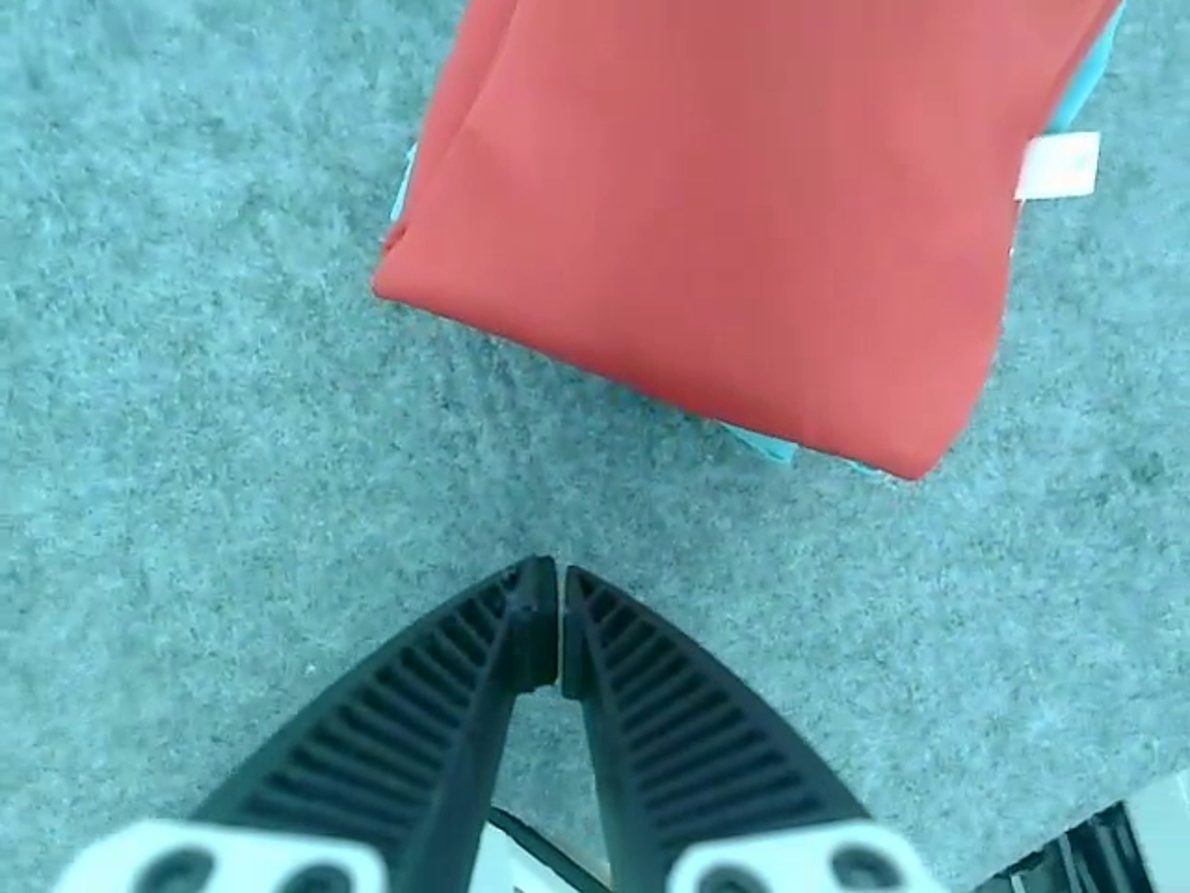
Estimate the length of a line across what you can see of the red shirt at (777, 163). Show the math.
Physical size ≈ 14.4 cm
Endpoints: (451, 56), (1013, 242)
Size in pixels = √((1013 − 451)² + (242 − 56)²) = 592 px
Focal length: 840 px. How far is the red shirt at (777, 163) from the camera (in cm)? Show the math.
Distance from the camera = focal length × physical size ÷ size in pixels = 840 × 14.4 ÷ 592 = 20.4 cm
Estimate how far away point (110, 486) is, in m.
0.24
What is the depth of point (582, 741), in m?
0.26
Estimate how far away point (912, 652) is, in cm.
27.7
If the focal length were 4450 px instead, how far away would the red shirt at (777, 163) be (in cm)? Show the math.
Distance from the camera = focal length × physical size ÷ size in pixels = 4450 × 14.4 ÷ 592 = 108.2 cm
